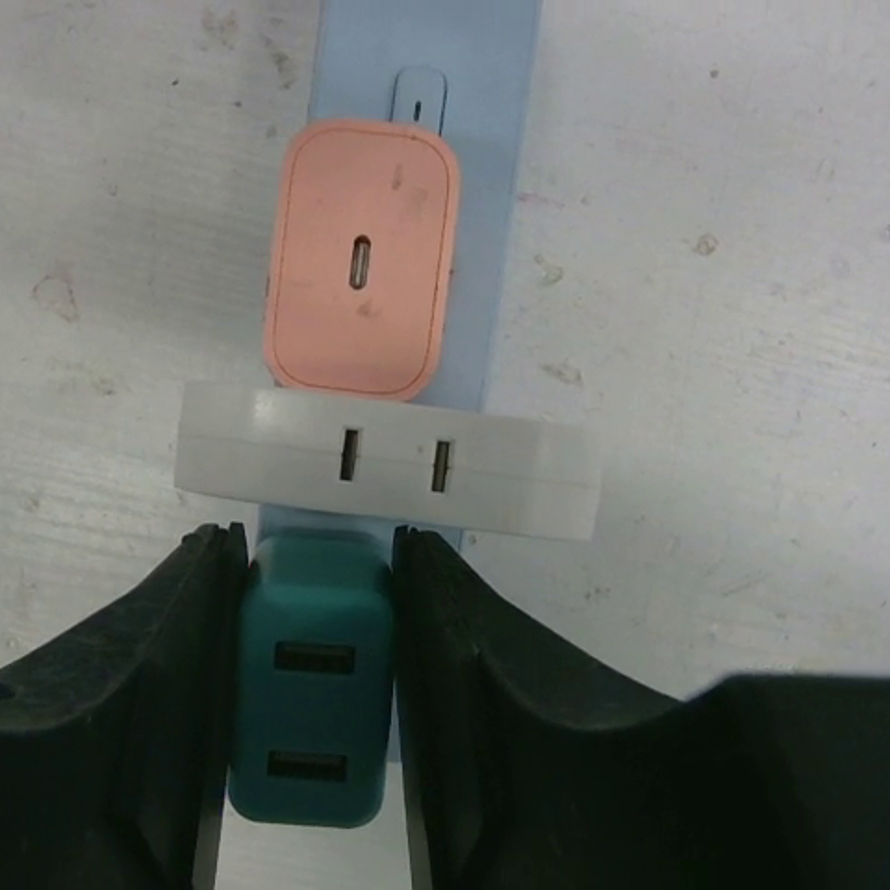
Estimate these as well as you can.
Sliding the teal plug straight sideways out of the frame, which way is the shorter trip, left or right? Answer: left
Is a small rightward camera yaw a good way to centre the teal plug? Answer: no
